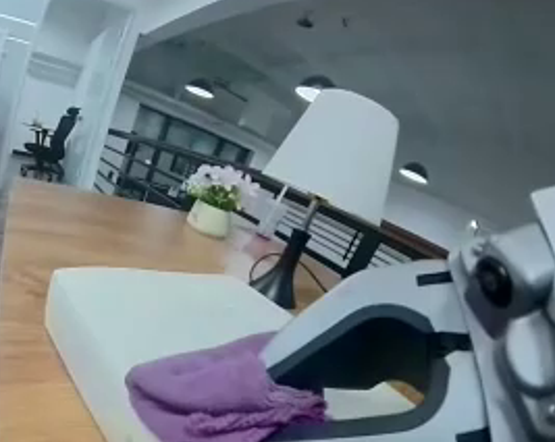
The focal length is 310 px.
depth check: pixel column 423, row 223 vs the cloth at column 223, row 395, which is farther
pixel column 423, row 223

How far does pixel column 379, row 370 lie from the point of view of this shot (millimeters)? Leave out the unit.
149

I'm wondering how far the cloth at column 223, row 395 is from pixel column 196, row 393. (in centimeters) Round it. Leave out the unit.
1

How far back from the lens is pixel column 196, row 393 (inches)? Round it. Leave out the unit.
4

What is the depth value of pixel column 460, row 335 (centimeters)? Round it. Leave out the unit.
12

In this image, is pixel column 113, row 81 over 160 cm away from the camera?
Yes.

